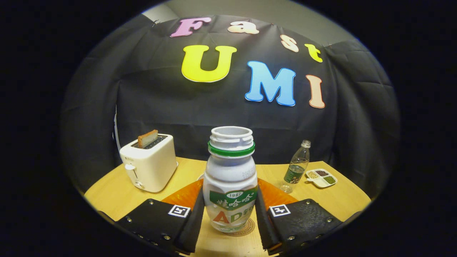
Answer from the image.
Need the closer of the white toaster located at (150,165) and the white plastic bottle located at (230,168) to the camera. the white plastic bottle
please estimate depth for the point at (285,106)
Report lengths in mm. 637 millimetres
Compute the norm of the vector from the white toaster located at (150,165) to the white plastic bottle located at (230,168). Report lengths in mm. 261 millimetres
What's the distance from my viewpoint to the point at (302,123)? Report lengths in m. 0.679 metres
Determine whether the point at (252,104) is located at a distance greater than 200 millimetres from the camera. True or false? true
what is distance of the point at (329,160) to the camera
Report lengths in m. 0.818 metres
